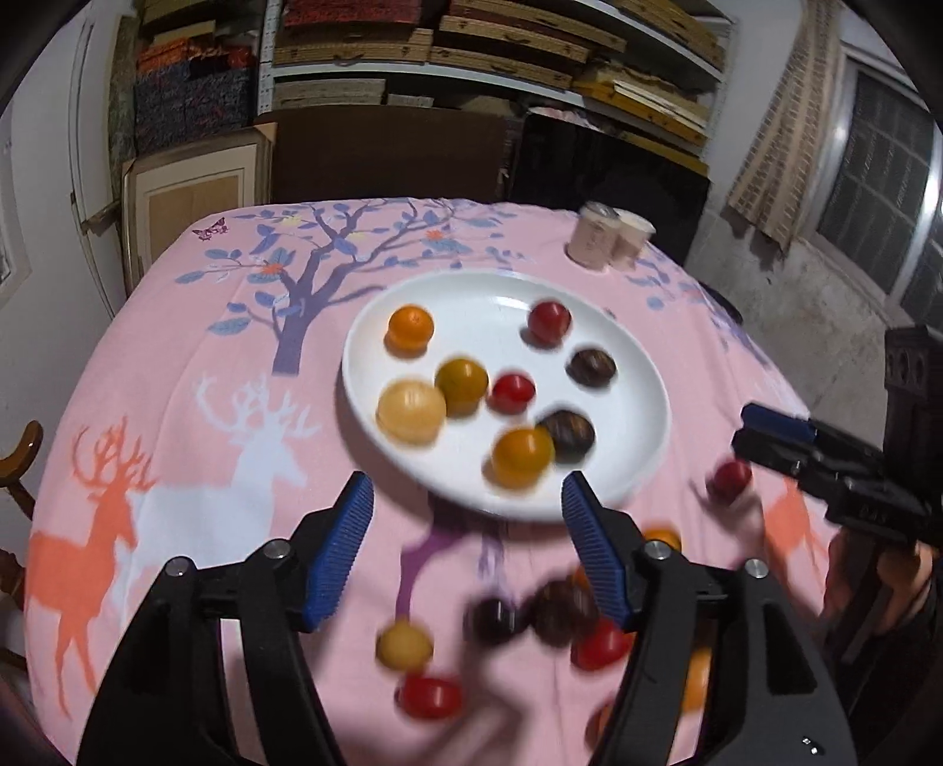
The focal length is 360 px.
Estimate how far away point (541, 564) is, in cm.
19.6
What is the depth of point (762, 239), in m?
1.107
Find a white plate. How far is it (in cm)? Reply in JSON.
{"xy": [479, 309], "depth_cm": 34.6}
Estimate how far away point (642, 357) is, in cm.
30.1
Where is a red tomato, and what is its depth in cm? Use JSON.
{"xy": [512, 392], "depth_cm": 25.1}
